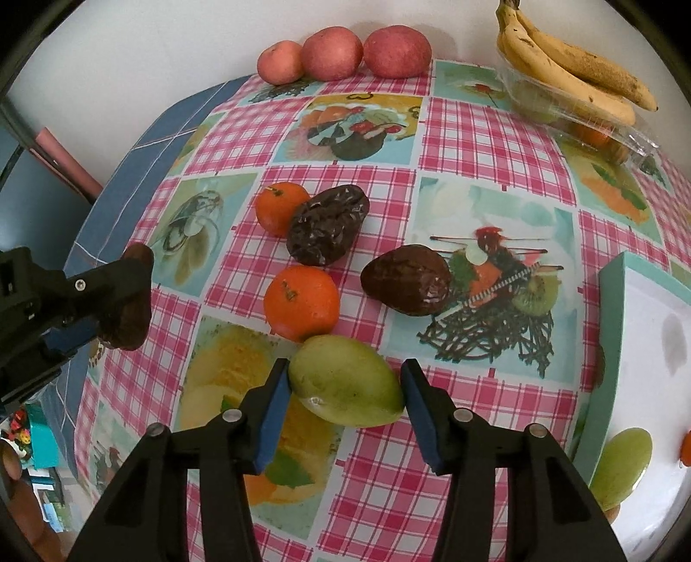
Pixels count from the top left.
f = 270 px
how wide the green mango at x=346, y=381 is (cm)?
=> 4.9
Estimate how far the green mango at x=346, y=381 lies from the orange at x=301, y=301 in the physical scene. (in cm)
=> 4.2
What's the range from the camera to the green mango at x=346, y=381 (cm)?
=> 10.0
